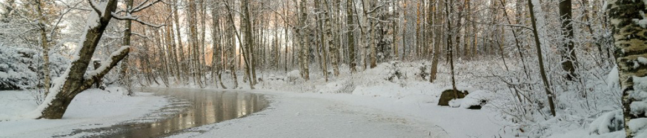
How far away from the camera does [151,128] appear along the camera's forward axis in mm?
5828

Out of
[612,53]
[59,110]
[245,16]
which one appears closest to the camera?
[612,53]

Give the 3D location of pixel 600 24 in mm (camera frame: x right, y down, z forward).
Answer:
(3651, -586, 4195)

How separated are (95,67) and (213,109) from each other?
658cm

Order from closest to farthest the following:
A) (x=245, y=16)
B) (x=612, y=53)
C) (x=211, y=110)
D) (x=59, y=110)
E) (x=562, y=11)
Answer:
1. (x=612, y=53)
2. (x=562, y=11)
3. (x=59, y=110)
4. (x=211, y=110)
5. (x=245, y=16)

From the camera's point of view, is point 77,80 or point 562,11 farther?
point 77,80

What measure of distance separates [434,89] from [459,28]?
2.83 meters

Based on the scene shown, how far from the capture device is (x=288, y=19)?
31969mm

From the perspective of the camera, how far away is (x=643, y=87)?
6.81 ft

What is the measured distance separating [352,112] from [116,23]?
1700 cm

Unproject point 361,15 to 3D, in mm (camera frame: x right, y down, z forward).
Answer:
(3718, -5238, 31281)

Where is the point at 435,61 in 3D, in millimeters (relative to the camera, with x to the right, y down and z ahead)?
(3865, -258, 11000)

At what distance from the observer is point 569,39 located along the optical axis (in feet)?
12.6

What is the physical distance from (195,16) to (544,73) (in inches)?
894

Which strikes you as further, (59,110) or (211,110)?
(211,110)

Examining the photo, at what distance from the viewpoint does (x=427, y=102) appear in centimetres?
814

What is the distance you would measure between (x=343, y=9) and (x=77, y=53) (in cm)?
2560

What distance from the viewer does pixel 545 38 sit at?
433 centimetres

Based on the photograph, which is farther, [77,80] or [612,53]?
[77,80]

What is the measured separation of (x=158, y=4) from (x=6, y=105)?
2109cm

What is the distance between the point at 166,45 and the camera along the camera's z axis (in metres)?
30.4

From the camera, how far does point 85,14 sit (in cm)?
1678

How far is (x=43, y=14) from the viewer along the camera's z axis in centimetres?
859
